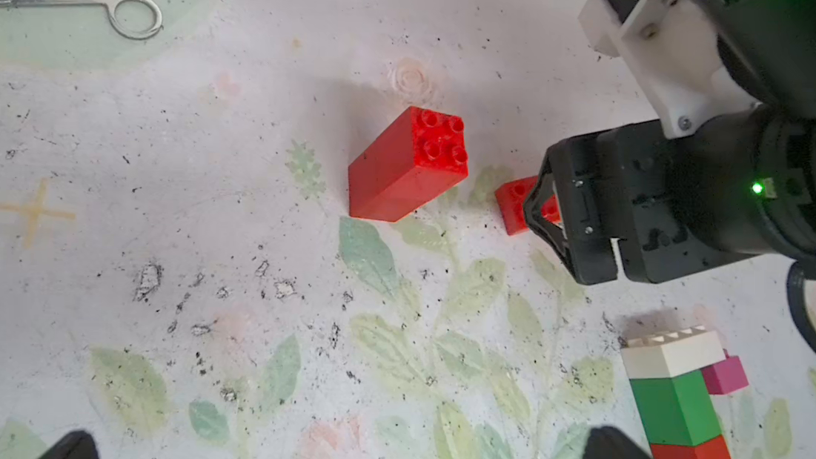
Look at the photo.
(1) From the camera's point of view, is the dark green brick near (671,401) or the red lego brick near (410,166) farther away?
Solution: dark green brick
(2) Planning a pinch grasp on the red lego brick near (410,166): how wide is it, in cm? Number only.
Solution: 4.2
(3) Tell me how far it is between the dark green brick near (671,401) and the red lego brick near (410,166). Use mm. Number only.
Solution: 244
